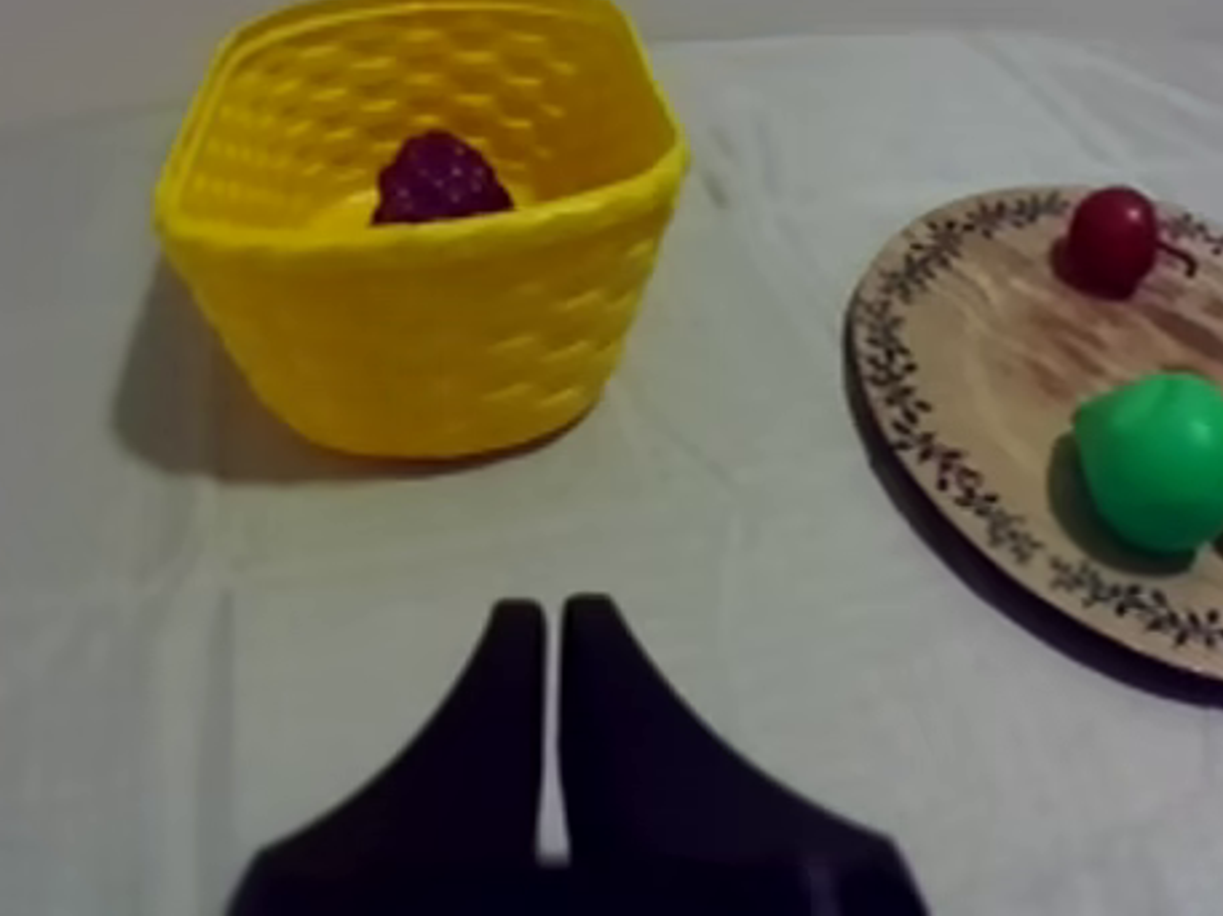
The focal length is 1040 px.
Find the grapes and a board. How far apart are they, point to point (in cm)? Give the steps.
Grapes: at (440, 175), depth ≈ 45.9 cm
Board: at (962, 312), depth ≈ 45.5 cm
Gap across the image ≈ 25.1 cm
Depth gap = 45.9 − 45.5 = 0.4 cm
Total distance = √(gap across the image² + depth gap²) = √(25.1² + 0.4²) = 25.1 cm
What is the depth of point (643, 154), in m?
0.406
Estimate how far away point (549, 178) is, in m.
0.533
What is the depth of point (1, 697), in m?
0.326
